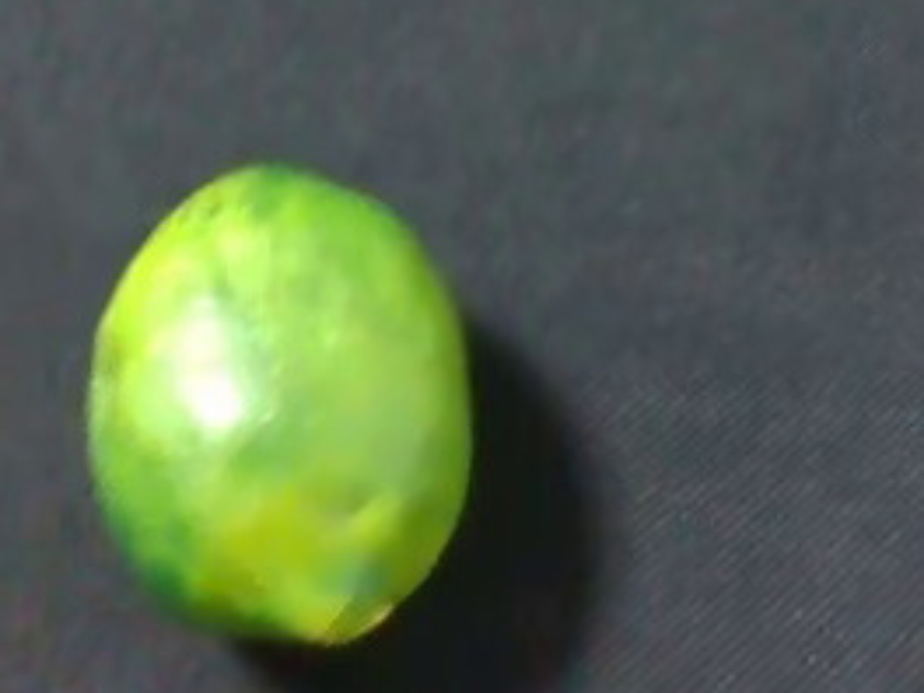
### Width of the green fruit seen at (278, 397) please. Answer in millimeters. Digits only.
62

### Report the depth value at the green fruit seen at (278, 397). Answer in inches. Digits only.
13.0

